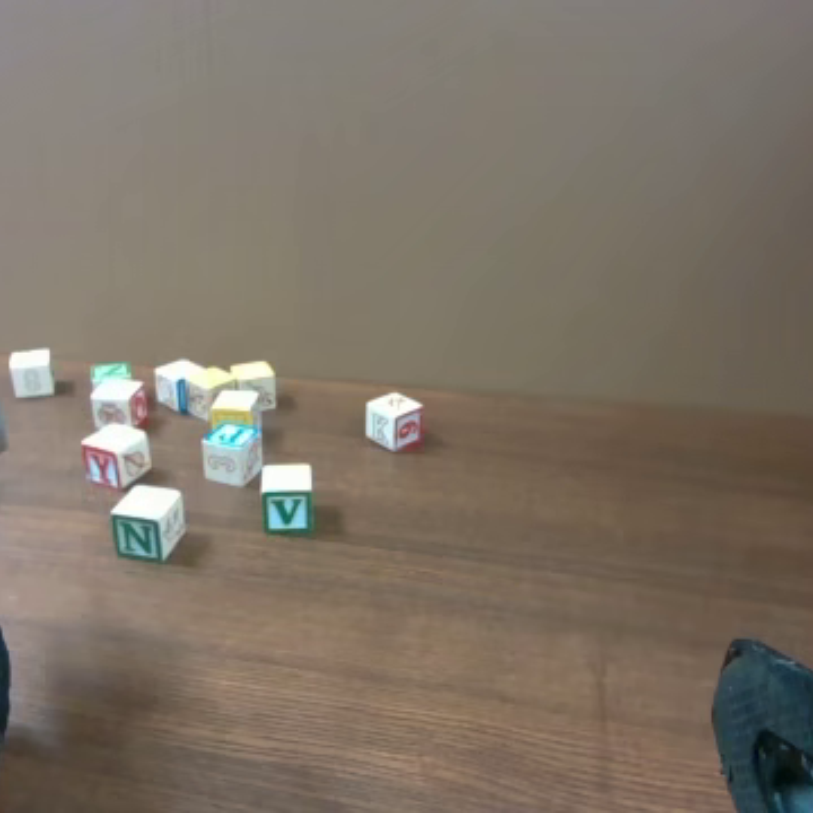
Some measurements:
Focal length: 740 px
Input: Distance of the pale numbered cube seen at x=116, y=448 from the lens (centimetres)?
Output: 47.5cm
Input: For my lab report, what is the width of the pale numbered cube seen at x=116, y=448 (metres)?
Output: 0.041m
